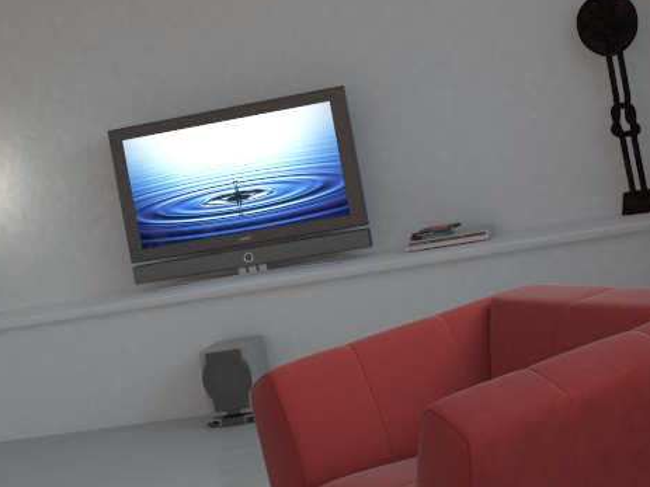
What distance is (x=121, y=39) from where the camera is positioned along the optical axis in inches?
278

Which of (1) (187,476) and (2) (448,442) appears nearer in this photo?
(2) (448,442)

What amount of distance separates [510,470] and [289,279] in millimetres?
3787

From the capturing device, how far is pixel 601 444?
269 centimetres

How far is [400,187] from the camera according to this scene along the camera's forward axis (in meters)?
6.79

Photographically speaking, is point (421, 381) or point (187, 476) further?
point (187, 476)

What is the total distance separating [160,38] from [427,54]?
1532 mm

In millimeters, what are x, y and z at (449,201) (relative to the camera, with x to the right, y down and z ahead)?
(676, -230, 6739)

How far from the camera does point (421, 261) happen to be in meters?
6.15

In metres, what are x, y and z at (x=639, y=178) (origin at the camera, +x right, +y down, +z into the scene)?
(1.59, -0.33, 6.27)

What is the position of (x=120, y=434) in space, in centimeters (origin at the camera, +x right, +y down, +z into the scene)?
(-105, 97, 646)

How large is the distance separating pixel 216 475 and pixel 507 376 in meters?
2.73

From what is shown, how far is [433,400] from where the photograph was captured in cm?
352

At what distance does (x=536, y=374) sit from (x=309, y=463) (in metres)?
0.84

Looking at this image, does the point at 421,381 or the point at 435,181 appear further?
the point at 435,181

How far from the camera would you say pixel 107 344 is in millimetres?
6646

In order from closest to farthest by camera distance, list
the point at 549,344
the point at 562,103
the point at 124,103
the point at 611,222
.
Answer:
the point at 549,344 < the point at 611,222 < the point at 562,103 < the point at 124,103

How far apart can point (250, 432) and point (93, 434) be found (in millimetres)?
1089

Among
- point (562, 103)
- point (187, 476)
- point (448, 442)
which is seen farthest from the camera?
point (562, 103)

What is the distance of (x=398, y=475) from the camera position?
10.6 feet

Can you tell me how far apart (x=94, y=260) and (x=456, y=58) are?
2402 millimetres

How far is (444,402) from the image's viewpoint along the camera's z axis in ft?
8.70

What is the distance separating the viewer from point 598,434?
8.80 feet
